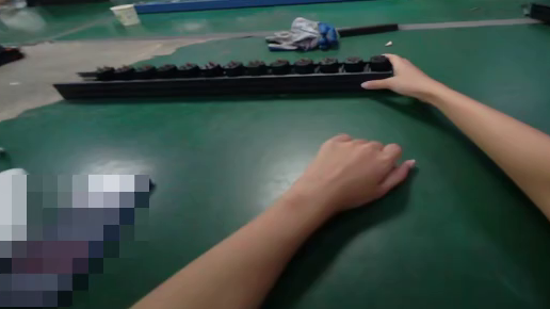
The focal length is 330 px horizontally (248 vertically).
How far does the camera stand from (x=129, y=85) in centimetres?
66.0

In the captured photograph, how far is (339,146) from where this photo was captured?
0.340 metres

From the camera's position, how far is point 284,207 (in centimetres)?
30.2

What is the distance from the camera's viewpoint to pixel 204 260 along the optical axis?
0.286 meters

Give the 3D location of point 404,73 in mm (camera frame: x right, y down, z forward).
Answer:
(177, -143, 424)

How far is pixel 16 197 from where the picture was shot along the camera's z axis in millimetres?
452

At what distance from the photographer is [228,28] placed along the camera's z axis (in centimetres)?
99.2

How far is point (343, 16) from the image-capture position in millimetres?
901

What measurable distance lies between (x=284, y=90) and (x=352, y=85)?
0.383ft

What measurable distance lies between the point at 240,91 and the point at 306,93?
11.6cm

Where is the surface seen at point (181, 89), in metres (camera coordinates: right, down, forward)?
(-0.166, -0.155, 0.624)

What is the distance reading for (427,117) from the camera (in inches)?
16.83

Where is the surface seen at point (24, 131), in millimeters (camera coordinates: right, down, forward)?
(-395, -60, 638)

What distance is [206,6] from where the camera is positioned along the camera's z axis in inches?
46.43
